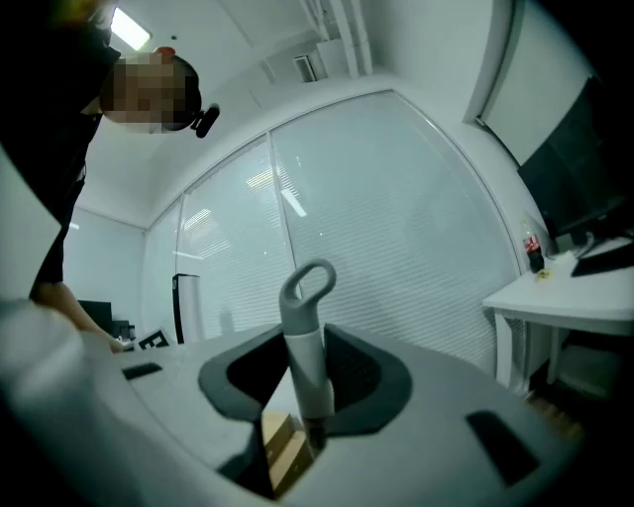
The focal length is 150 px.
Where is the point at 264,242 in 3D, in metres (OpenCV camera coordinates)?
(-0.268, -0.062, 0.827)

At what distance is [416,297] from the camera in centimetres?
55.3

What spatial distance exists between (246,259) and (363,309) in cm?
68.6

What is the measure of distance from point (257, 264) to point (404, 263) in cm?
74.8

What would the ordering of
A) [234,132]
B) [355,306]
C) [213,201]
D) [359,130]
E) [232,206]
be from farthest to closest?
[234,132] > [213,201] > [232,206] > [359,130] > [355,306]

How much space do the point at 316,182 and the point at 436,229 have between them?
66.3 centimetres

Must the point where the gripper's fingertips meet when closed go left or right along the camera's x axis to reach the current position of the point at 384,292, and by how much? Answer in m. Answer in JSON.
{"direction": "right", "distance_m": 0.325}

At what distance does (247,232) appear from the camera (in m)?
0.881

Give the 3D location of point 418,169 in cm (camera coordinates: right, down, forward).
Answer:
(57.5, -44.6, 64.0)

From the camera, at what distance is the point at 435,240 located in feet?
1.858

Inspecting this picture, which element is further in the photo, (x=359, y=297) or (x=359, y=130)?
(x=359, y=130)

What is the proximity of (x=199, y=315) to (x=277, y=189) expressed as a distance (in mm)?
827

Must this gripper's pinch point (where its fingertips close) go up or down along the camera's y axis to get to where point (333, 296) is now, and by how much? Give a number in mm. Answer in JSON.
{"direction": "down", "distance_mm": 146}

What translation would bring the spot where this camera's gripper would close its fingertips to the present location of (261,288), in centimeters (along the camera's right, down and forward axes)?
(-26.5, 14.1, 67.2)

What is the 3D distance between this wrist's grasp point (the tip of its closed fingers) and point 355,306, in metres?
0.584

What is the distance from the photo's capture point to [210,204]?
1073mm

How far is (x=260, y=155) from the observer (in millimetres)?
1004

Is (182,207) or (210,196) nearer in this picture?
(210,196)

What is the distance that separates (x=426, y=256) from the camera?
0.568 m

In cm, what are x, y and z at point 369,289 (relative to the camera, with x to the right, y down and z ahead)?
(25.7, 16.1, 61.9)

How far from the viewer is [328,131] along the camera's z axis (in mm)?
859

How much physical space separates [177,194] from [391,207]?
209.3cm

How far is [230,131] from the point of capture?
126.4 cm

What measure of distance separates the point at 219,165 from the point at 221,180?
0.234 m

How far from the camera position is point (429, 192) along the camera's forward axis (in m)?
0.606

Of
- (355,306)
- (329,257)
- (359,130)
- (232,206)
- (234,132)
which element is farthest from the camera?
(234,132)

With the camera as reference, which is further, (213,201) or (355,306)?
(213,201)
